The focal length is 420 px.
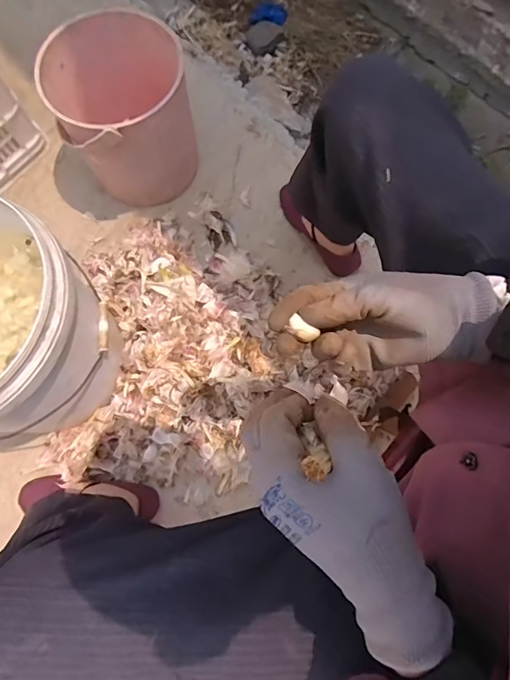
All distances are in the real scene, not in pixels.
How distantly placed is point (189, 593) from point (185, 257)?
0.664 metres

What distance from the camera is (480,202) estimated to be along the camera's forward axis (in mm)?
369

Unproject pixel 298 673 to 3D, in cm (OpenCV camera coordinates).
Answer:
(3.1, 23.5, 30.2)

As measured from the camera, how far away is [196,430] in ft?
2.493

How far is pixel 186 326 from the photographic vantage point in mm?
768

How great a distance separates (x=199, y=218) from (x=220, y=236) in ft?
0.188

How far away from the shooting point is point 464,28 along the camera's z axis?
46.76 inches

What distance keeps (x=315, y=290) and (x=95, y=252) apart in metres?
0.674

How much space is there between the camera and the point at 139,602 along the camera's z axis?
0.296 m

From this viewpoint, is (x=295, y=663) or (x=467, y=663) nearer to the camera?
(x=467, y=663)

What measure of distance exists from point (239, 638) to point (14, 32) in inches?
54.70

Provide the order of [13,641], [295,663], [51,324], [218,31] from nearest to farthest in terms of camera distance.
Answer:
1. [13,641]
2. [295,663]
3. [51,324]
4. [218,31]

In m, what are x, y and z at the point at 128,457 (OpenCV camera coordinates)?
(-0.218, 0.201, 0.734)

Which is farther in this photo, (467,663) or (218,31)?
(218,31)

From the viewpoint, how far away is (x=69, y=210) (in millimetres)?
911

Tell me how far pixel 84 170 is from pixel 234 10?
0.944 metres

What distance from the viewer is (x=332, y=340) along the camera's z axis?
0.994 feet

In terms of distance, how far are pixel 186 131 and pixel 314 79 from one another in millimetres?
770

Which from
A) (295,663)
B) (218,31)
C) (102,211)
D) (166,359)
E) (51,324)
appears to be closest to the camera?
(295,663)

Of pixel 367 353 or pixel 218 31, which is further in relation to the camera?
pixel 218 31

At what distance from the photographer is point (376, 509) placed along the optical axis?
8.91 inches

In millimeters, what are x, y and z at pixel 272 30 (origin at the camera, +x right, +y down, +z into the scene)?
(57, -1016, 1354)

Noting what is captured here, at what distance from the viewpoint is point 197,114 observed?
0.928 m
